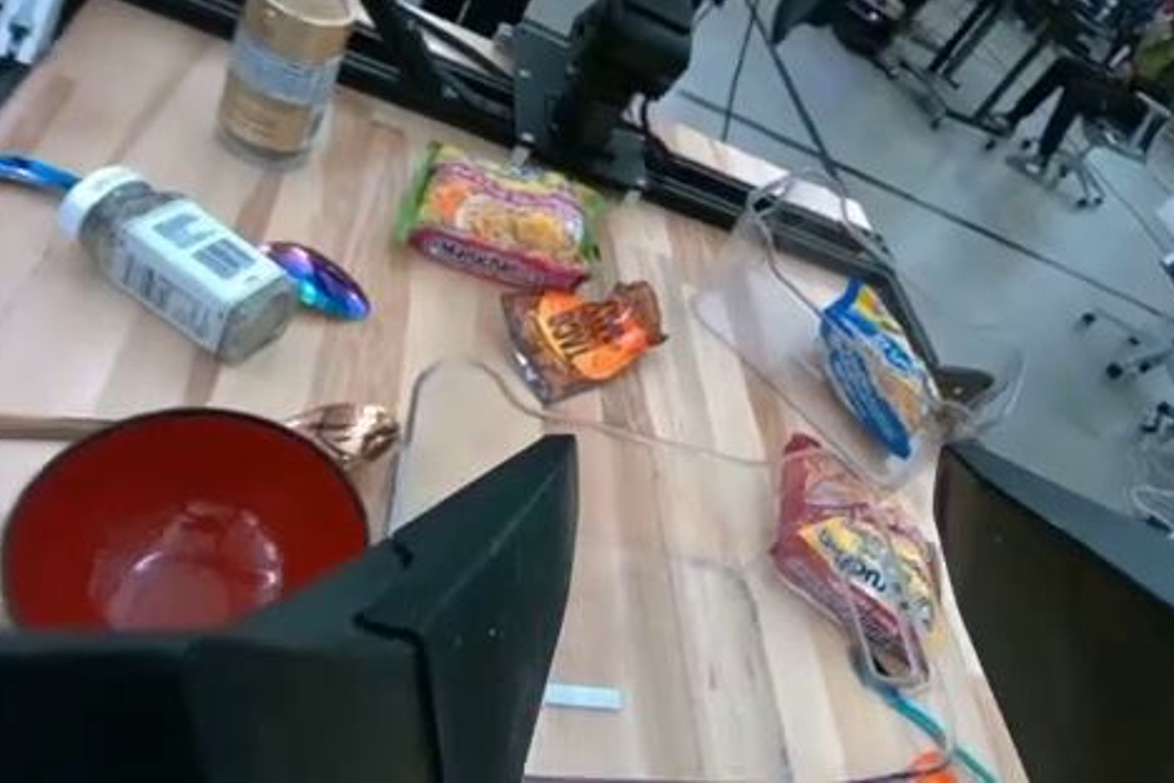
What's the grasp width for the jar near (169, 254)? About 2.1in across.
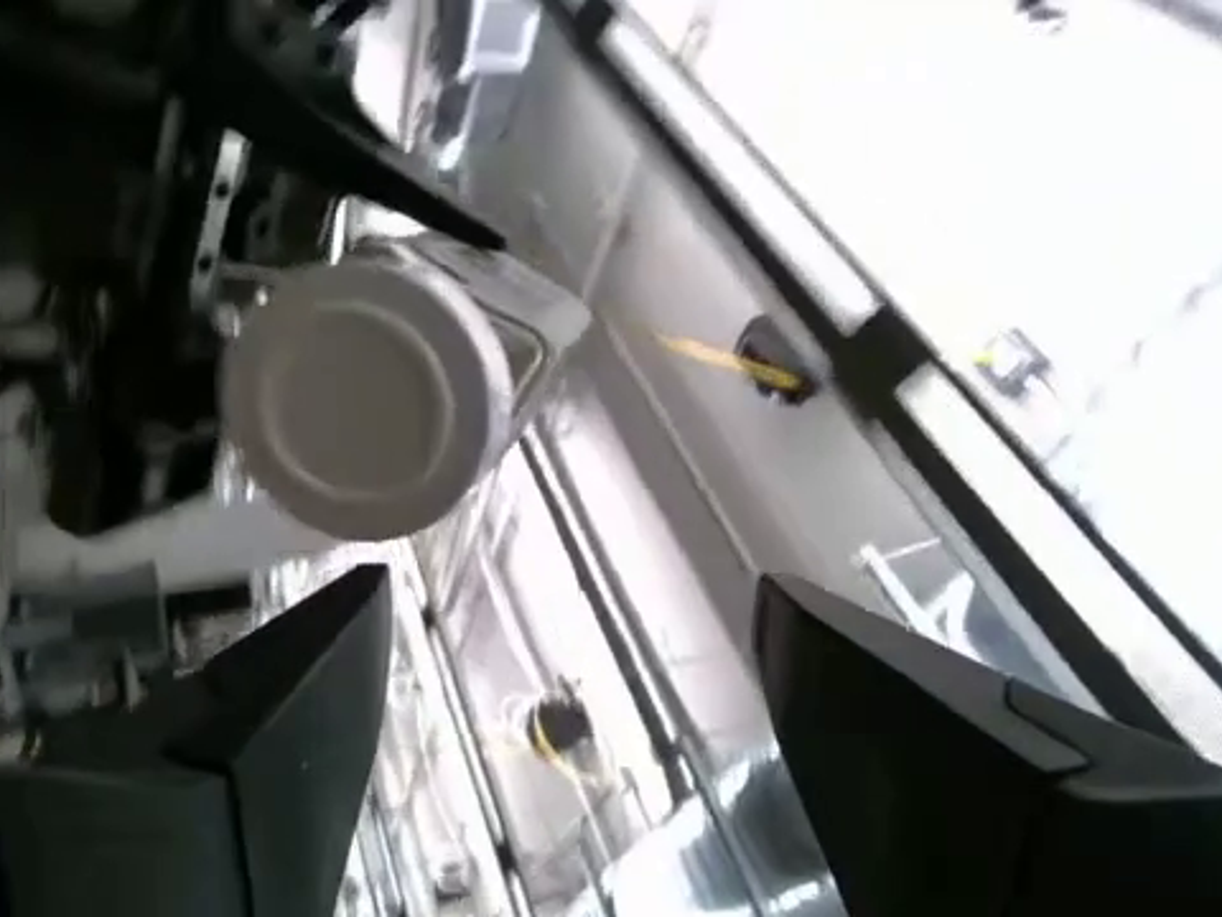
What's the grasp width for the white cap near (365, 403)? About 1.6in across.
